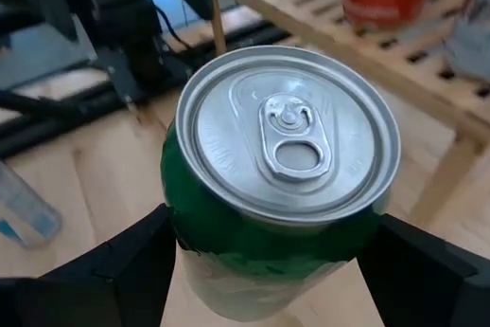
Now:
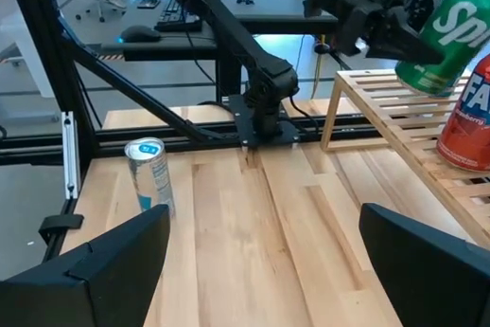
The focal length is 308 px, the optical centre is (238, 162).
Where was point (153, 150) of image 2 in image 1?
out of view
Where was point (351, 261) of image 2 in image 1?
hidden
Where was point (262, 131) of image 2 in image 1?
[143, 79]
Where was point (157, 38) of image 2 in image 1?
out of view
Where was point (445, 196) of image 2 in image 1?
[373, 69]
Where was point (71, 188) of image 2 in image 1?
out of view
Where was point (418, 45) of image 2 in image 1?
out of view
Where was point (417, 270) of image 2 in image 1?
on the gripper
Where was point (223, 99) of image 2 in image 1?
[89, 56]
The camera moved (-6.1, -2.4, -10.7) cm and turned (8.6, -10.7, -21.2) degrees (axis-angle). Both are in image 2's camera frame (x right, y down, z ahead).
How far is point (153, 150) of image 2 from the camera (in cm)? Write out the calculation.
In image 1: out of view, so can't triangulate
Depth by eye ≈ 41.4 cm
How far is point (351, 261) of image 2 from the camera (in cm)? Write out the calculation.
In image 1: hidden, so can't triangulate
Depth by eye ≈ 44.1 cm
